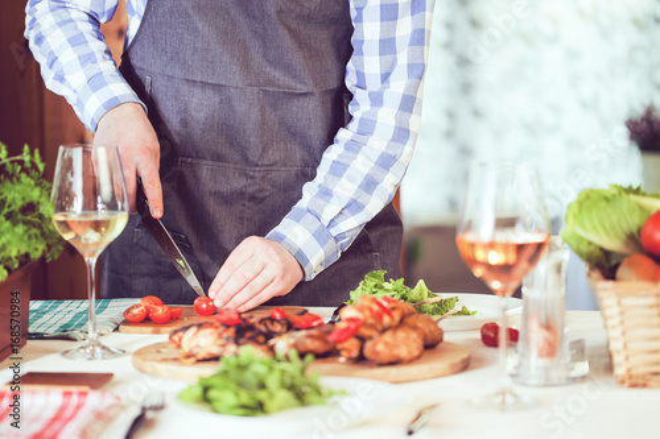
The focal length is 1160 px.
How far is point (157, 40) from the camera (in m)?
1.754
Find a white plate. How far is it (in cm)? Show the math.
Location: (316, 417)
Endpoints: (186, 414), (405, 398)
Size in pixels = √((405 − 186)² + (414 − 398)²) = 220 px
Real size ≈ 18.8 cm
Distance = focal length × real size ÷ size in pixels = 1160 × 18.8 ÷ 220 = 99.1 cm
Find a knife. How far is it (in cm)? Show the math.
Location: (166, 241)
Endpoints: (137, 179), (202, 295)
Size in pixels = √((202 − 137)² + (295 − 179)²) = 133 px
Real size ≈ 18.3 cm
Distance = focal length × real size ÷ size in pixels = 1160 × 18.3 ÷ 133 = 159.6 cm
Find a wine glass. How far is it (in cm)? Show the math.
Location: (502, 244)
Endpoints: (502, 162), (502, 408)
Size in pixels = 408 − 162 = 246 px
Real size ≈ 23.1 cm
Distance = focal length × real size ÷ size in pixels = 1160 × 23.1 ÷ 246 = 108.9 cm
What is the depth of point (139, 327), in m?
1.381
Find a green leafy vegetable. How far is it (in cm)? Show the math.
Location: (259, 385)
Endpoints: (178, 394), (339, 392)
Size in pixels = √((339 − 178)² + (394 − 392)²) = 161 px
Real size ≈ 14.0 cm
Distance = focal length × real size ÷ size in pixels = 1160 × 14.0 ÷ 161 = 100.9 cm
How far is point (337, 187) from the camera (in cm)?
166.5
